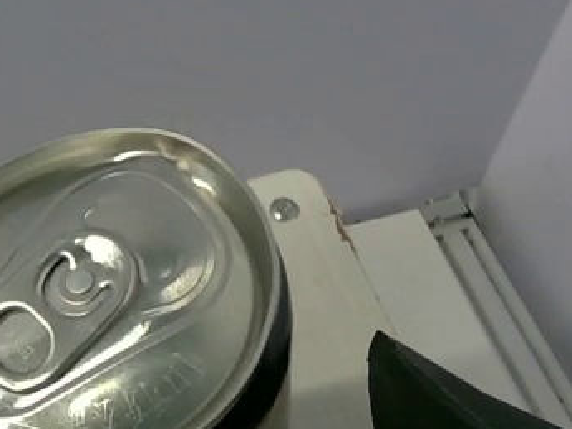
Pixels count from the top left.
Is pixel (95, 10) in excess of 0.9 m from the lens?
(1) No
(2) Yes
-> 1
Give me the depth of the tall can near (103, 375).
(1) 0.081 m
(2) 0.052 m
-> 1
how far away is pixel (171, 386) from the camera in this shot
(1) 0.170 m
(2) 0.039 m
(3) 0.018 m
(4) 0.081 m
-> 4
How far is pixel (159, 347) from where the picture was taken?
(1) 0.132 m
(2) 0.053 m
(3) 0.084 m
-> 3
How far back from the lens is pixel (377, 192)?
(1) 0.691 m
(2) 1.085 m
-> 1
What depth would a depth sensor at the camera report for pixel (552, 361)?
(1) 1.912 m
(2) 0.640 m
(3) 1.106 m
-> 2
